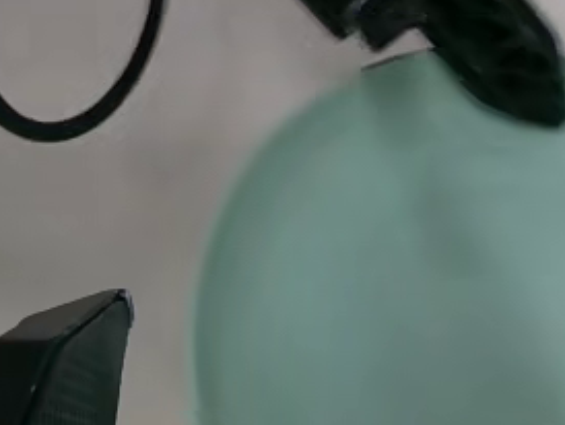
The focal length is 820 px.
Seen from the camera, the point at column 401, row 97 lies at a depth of 254 mm.
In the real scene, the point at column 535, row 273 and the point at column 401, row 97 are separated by 67 mm, point to point.
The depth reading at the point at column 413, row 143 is 249 mm.
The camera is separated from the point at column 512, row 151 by 256 mm.
